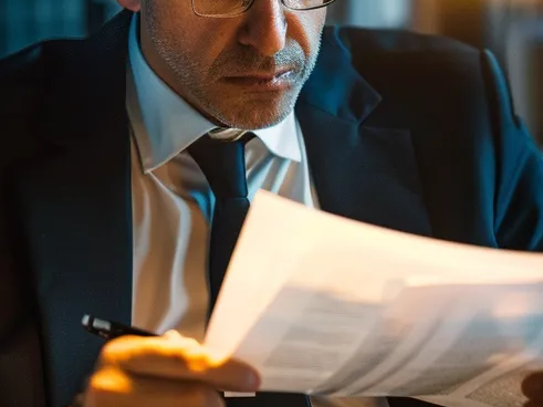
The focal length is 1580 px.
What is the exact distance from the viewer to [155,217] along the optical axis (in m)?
1.48

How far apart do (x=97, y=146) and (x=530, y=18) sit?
3.00 ft

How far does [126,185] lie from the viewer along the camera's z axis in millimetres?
1439

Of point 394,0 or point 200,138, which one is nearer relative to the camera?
point 200,138

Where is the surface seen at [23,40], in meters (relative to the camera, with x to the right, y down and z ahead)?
(-0.32, -0.21, 2.03)

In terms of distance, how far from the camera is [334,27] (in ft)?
5.49

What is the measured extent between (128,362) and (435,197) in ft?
2.01

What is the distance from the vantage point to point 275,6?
1.37 meters

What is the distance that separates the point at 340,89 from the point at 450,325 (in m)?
0.70

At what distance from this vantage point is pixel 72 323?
1.38 meters

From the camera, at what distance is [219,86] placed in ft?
4.59

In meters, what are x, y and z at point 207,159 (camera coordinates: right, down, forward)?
(-0.06, -0.04, 1.44)

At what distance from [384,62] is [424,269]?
0.78m

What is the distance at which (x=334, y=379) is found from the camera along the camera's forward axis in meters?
0.96

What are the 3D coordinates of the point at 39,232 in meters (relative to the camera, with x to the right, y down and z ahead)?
(-0.21, 0.03, 1.40)

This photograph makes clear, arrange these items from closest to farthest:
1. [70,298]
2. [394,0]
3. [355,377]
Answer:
[355,377]
[70,298]
[394,0]

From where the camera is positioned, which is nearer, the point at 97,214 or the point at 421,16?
the point at 97,214

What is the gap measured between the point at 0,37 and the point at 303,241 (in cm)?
127

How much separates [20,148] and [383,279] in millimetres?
684

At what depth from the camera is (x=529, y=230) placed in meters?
1.57

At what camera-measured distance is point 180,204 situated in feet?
4.86

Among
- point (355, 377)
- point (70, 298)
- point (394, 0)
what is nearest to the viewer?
point (355, 377)

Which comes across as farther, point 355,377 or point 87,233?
point 87,233
